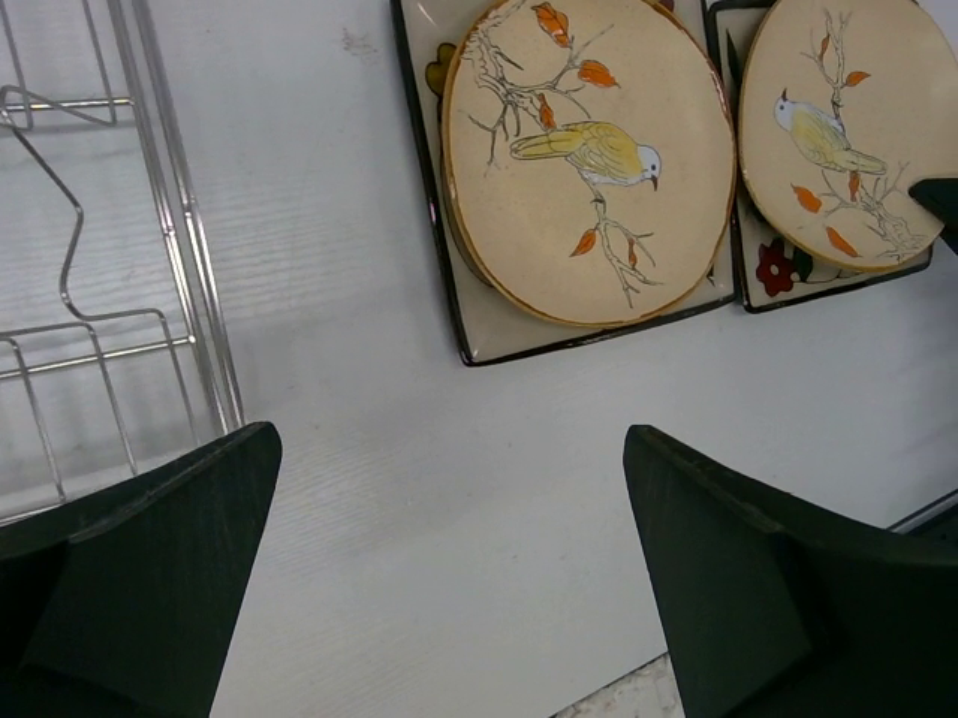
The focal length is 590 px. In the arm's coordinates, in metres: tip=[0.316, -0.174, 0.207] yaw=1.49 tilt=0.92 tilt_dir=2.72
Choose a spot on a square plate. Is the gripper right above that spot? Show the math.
Square plate: at (497, 332)
Spot straight below the gripper: (327, 386)
Gap right in the image ≈ 0.092 m
Gap up in the image ≈ 0.030 m
Image right, in the arm's axes = (cos(yaw), sin(yaw)) = (cos(1.49), sin(1.49)) = (0.081, 0.997)
Image up, in the arm's axes = (-sin(yaw), cos(yaw)) = (-0.997, 0.081)
Move = gap right · image right + gap up · image up = 0.092 · (0.081, 0.997) + 0.030 · (-0.997, 0.081) = (-0.022, 0.094) m
New position = tip + move = (0.316, -0.174) + (-0.022, 0.094) = (0.294, -0.080) m
Distance to move = √((-0.022)² + 0.094²) = 0.097 m
Lined up (within 0.02 m)? 0.097 ≥ 0.02, so no
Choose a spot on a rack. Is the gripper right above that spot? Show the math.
Rack: at (121, 329)
Spot straight below the gripper: (327, 386)
Gap right in the image ≈ -0.098 m
Gap up in the image ≈ 0.029 m
Image right, in the arm's axes = (cos(yaw), sin(yaw)) = (cos(1.49), sin(1.49)) = (0.081, 0.997)
Image up, in the arm's axes = (-sin(yaw), cos(yaw)) = (-0.997, 0.081)
Move = gap right · image right + gap up · image up = -0.098 · (0.081, 0.997) + 0.029 · (-0.997, 0.081) = (-0.037, -0.095) m
New position = tip + move = (0.316, -0.174) + (-0.037, -0.095) = (0.279, -0.269) m
Distance to move = √((-0.037)² + (-0.095)²) = 0.102 m
Lined up (within 0.02 m)? 0.102 ≥ 0.02, so no
